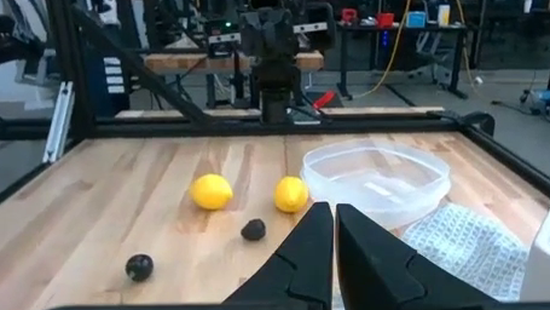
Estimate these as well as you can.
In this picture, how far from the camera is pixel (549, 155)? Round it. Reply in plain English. From the look of it, pixel (549, 155) is 279 centimetres from the camera.
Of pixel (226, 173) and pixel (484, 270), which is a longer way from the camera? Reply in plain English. As for pixel (226, 173) and pixel (484, 270), the farther away is pixel (226, 173).
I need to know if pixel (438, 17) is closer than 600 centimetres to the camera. Yes.
